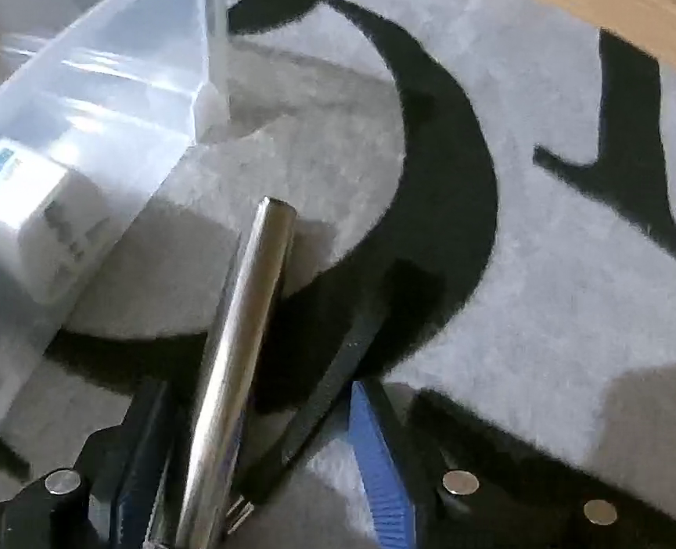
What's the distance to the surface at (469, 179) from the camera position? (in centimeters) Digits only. 16.9
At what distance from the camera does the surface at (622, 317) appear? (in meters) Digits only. 0.151
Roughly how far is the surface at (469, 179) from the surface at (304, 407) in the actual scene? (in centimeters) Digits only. 9.9
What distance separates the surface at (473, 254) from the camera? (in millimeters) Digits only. 154
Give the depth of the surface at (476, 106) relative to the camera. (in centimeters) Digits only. 18.8
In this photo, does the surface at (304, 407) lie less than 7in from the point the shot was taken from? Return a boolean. True
